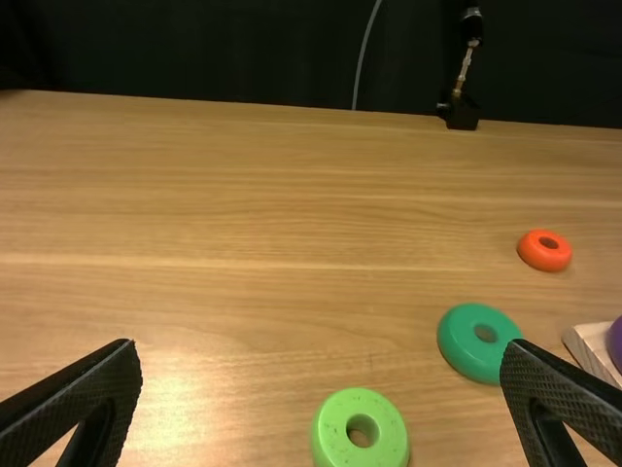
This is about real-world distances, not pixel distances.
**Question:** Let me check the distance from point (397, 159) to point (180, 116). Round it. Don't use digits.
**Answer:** thirty centimetres

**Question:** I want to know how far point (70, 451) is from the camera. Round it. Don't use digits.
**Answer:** six centimetres

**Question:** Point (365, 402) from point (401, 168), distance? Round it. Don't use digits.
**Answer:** thirty-one centimetres

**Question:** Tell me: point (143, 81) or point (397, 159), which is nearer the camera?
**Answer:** point (397, 159)

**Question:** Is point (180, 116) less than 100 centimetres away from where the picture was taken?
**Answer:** yes

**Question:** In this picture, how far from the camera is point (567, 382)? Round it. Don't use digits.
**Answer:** six centimetres

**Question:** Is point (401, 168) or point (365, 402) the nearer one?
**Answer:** point (365, 402)

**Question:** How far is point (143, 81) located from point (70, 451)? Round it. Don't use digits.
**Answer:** seventy-one centimetres

